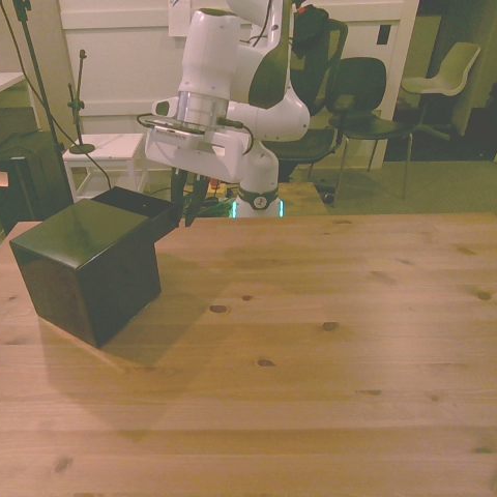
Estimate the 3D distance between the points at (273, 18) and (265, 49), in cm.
8.8
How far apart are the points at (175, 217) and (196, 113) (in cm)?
19.1
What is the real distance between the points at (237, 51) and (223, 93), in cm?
6.8
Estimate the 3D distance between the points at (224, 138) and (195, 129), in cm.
5.3
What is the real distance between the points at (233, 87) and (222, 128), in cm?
9.9
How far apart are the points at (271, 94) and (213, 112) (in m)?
0.124
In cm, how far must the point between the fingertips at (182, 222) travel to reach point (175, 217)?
1.5
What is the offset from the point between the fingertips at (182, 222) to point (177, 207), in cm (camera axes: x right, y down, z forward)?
-0.9, -2.6, -0.5
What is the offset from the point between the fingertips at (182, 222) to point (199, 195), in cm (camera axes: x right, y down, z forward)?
3.0, -4.4, -4.2
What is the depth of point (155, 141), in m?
0.725
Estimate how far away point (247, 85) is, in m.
0.694
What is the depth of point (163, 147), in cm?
71.8
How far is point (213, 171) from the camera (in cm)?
66.3
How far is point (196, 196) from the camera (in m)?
0.700
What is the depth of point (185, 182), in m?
0.731
